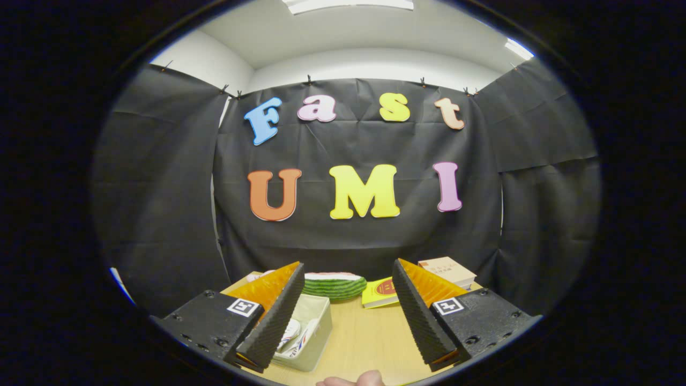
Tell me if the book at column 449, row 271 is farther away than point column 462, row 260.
no

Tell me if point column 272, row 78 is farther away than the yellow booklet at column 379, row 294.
yes

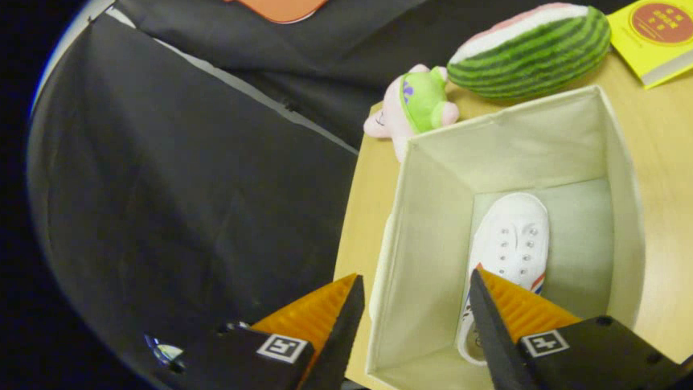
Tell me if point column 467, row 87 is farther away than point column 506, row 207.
yes

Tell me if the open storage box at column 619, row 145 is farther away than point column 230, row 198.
no

